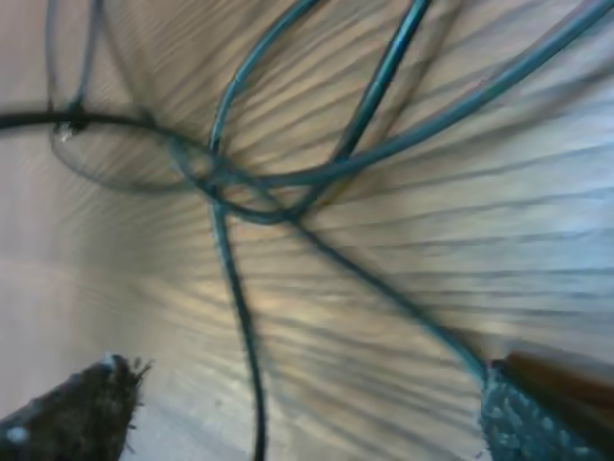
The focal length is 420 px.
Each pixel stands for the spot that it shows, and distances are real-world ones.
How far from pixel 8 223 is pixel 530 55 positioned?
76.4 centimetres

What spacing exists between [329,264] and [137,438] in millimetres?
221

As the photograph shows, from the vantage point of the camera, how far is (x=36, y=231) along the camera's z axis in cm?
50.7

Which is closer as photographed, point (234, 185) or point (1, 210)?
point (234, 185)

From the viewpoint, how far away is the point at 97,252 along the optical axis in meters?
0.335

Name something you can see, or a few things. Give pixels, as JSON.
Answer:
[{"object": "cable strand", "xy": [243, 319]}]

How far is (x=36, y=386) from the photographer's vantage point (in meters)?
0.518

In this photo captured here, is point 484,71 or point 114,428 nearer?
point 114,428

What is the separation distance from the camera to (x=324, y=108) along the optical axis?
0.147m

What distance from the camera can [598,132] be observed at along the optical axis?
0.286 feet

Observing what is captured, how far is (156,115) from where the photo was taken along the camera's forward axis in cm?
25.0

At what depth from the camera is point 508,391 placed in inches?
3.05

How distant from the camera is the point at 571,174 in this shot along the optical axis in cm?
9.1

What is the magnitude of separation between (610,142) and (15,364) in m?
0.766

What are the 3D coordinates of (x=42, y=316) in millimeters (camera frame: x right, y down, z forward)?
(-310, 102, 489)

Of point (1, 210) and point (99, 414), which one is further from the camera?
point (1, 210)

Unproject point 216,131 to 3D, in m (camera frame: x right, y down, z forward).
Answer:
(-0.043, -0.047, 0.197)

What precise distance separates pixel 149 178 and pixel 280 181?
0.424 feet
